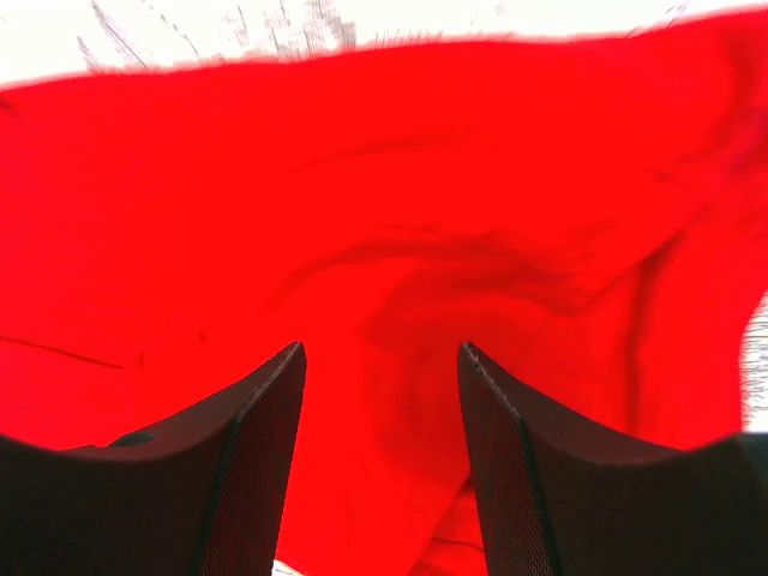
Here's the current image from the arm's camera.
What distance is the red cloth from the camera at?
0.166 m
